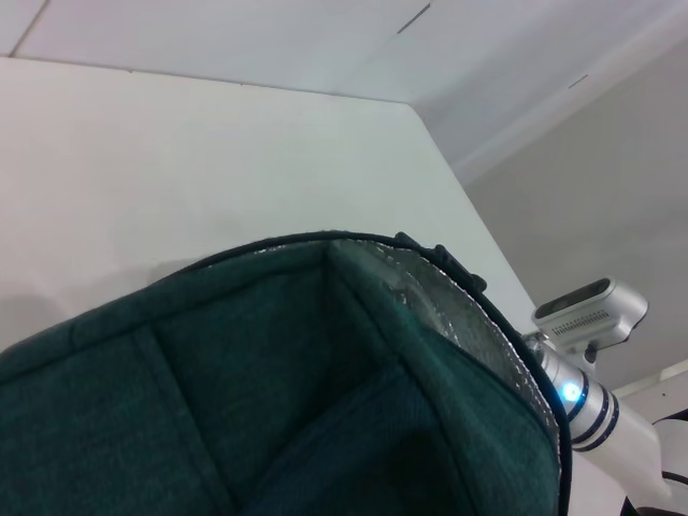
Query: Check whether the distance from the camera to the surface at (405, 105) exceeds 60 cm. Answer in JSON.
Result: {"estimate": true}
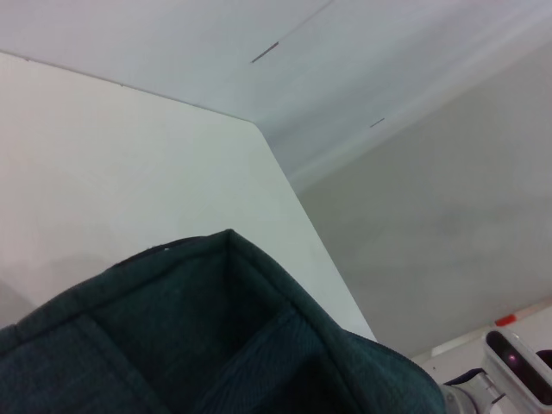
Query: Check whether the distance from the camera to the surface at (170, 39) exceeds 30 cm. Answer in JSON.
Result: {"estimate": true}
